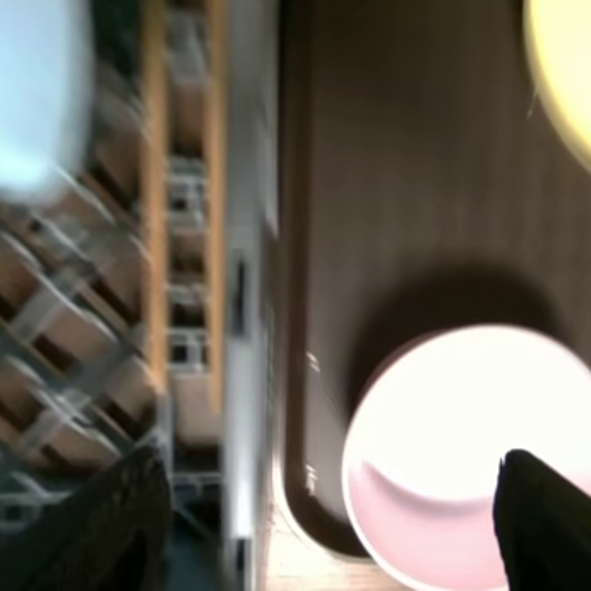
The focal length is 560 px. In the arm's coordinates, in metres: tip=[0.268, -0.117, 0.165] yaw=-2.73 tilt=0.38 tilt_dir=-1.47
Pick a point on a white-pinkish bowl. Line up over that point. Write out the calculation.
White-pinkish bowl: pixel (485, 391)
Where the gripper would land: (279, 324)
Error right in the image ≈ 0.101 m
Error up in the image ≈ -0.035 m
Image right, in the arm's axes = (cos(yaw), sin(yaw)) = (cos(-2.73), sin(-2.73)) = (-0.916, -0.400)
Image up, in the arm's axes = (-sin(yaw), cos(yaw)) = (0.400, -0.916)
Move = error right · image right + error up · image up = 0.101 · (-0.916, -0.400) + (-0.035) · (0.400, -0.916) = (-0.107, -0.008) m
Target = tip + move = (0.268, -0.117) + (-0.107, -0.008) = (0.161, -0.125) m
Length of the move = √((-0.107)² + (-0.008)²) = 0.107 m
Lined up before moving (within 0.02 m)? 0.107 ≥ 0.02, so no
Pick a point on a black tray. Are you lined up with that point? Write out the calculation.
Black tray: pixel (451, 221)
Where the gripper would land: (279, 324)
Error right in the image ≈ 0.083 m
Error up in the image ≈ 0.047 m
Image right, in the arm's axes = (cos(yaw), sin(yaw)) = (cos(-2.73), sin(-2.73)) = (-0.916, -0.400)
Image up, in the arm's axes = (-sin(yaw), cos(yaw)) = (0.400, -0.916)
Move = error right · image right + error up · image up = 0.083 · (-0.916, -0.400) + 0.047 · (0.400, -0.916) = (-0.057, -0.076) m
Target = tip + move = (0.268, -0.117) + (-0.057, -0.076) = (0.211, -0.193) m
Length of the move = √((-0.057)² + (-0.076)²) = 0.095 m
Lined up (within 0.02 m)? 0.095 ≥ 0.02, so no
